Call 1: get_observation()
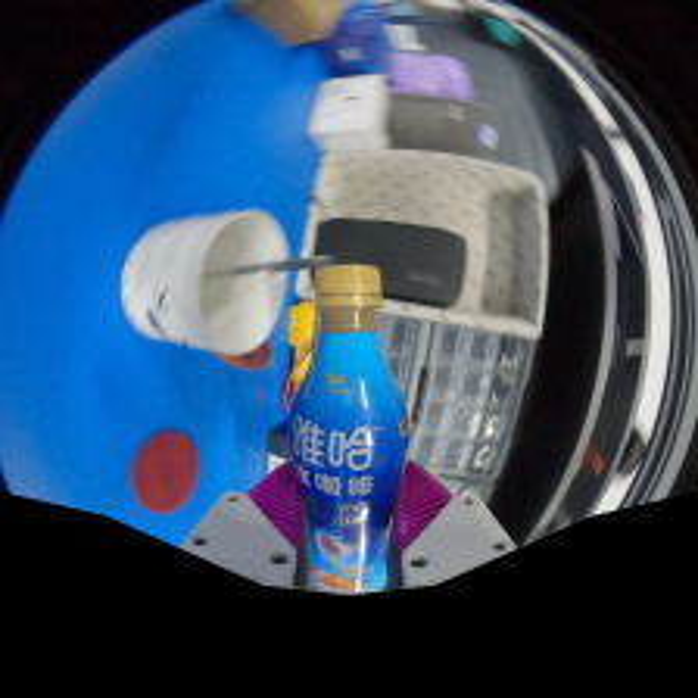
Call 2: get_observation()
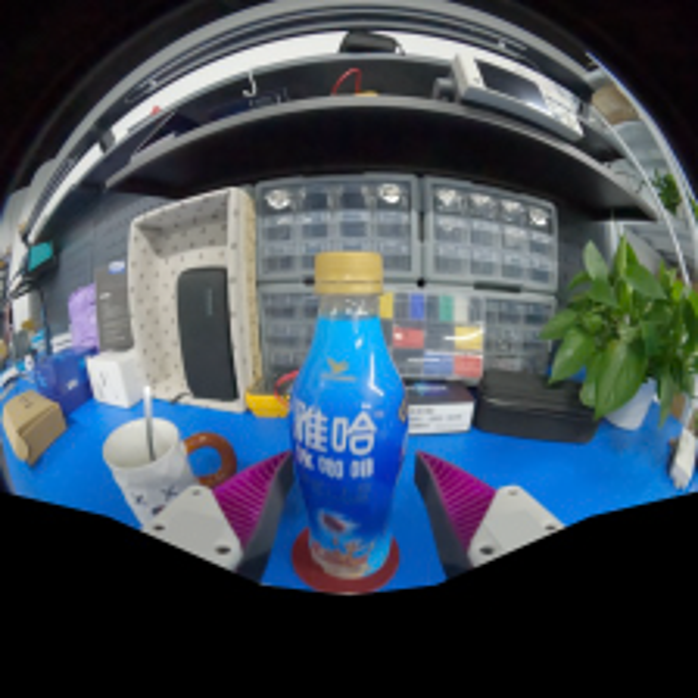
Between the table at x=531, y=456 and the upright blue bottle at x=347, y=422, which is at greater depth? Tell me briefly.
The table is more distant.

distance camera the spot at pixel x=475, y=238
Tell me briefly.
Approximately 40.6 centimeters.

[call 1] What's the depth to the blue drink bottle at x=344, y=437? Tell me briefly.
Roughly 8.9 centimeters from the viewpoint.

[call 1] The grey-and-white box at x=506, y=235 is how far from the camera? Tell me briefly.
About 36.6 centimeters.

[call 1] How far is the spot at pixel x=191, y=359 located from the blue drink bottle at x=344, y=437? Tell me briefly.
Somewhere around 19.3 centimeters.

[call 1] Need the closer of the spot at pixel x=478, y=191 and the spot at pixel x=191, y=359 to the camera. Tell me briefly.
It looks like the spot at pixel x=191, y=359 is nearer.

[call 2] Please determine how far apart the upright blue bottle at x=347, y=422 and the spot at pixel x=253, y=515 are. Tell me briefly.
5.5 centimeters or so.

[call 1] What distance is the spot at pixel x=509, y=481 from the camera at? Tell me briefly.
I'd estimate 47.2 centimeters.

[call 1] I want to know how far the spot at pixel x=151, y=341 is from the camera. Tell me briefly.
17.0 centimeters from the camera.

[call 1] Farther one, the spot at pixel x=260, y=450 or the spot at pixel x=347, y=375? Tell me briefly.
The spot at pixel x=260, y=450 is further away.

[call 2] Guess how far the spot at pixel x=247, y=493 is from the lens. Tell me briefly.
I'd estimate 10.0 centimeters.

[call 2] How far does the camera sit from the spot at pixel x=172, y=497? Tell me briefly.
I'd estimate 15.4 centimeters.

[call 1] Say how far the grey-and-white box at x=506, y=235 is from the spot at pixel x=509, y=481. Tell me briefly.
approx 50.3 centimeters

